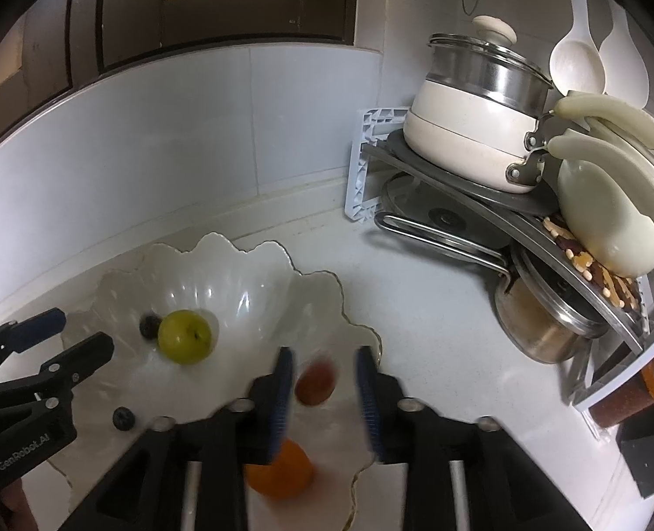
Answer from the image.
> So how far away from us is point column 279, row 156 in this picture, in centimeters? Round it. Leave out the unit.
33
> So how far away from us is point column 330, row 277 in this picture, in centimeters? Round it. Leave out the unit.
21
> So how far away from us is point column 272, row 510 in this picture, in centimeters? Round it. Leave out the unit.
12
